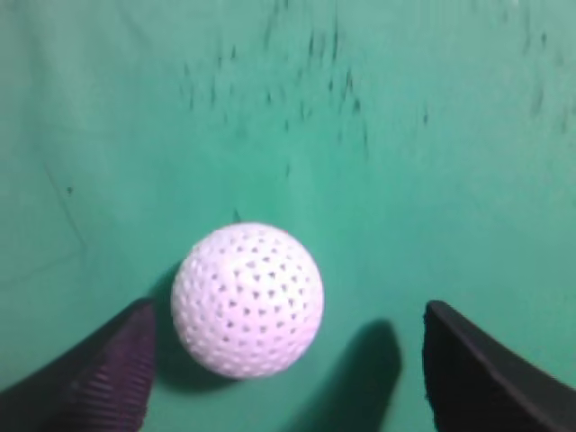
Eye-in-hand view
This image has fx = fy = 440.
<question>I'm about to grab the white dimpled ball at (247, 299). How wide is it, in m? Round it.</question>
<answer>It measures about 0.04 m.</answer>
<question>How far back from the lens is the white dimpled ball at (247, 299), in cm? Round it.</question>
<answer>Depth: 11 cm.</answer>
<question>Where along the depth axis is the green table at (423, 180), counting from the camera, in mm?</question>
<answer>The green table at (423, 180) sits about 138 mm away.</answer>
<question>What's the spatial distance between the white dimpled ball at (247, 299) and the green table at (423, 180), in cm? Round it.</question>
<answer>I get 7 cm.</answer>
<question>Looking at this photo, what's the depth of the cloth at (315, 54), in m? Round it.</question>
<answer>Looks like 0.14 m.</answer>
